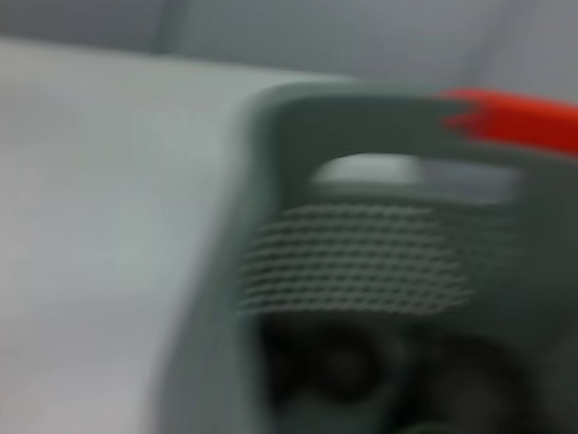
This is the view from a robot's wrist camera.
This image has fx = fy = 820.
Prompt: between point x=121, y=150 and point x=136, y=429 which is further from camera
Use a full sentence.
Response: Comparing how far point x=121, y=150 and point x=136, y=429 are from the camera, the farther is point x=121, y=150.

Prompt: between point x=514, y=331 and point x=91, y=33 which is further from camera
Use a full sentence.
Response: Comparing how far point x=514, y=331 and point x=91, y=33 are from the camera, the farther is point x=91, y=33.

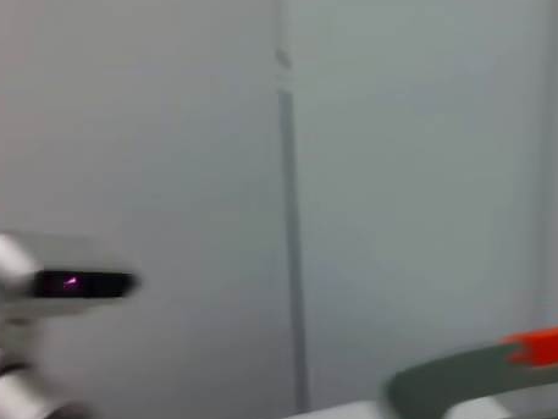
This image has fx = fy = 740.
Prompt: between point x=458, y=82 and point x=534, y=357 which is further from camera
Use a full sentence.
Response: Comparing how far point x=458, y=82 and point x=534, y=357 are from the camera, the farther is point x=458, y=82.

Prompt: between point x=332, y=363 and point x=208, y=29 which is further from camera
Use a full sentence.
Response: Comparing how far point x=332, y=363 and point x=208, y=29 are from the camera, the farther is point x=332, y=363.

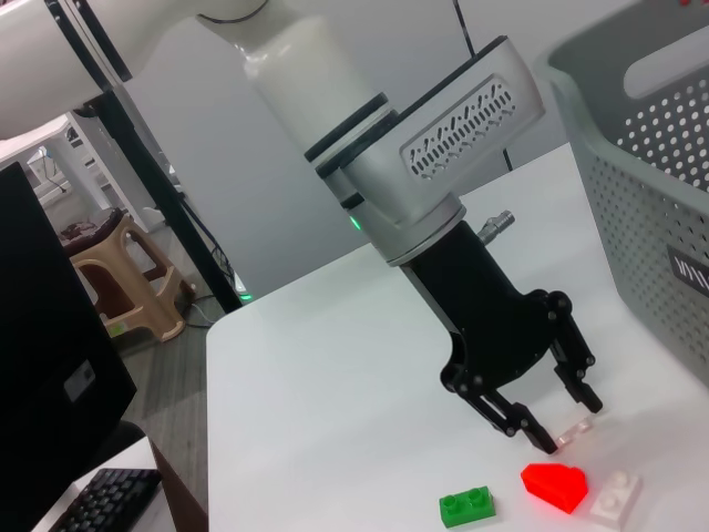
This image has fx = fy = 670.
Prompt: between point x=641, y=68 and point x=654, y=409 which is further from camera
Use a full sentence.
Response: Comparing how far point x=641, y=68 and point x=654, y=409 are from the camera, the farther is point x=641, y=68.

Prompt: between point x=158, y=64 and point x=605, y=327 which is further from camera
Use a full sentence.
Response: Comparing how far point x=158, y=64 and point x=605, y=327 are from the camera, the farther is point x=158, y=64.

